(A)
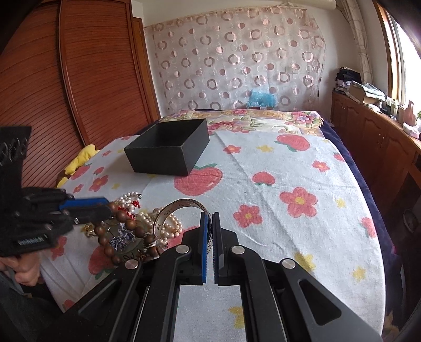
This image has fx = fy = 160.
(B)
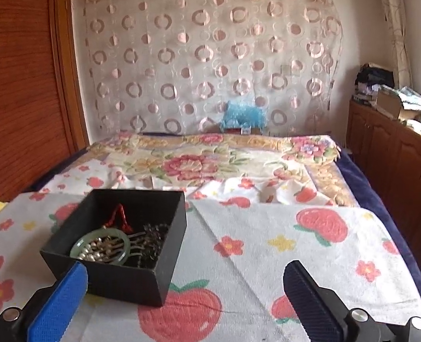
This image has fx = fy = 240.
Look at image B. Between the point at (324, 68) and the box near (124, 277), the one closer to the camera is the box near (124, 277).
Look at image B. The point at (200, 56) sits 74.6 in from the camera.
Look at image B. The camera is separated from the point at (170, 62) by 75.8 in.
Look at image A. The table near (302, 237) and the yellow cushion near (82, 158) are 32.7 in apart.
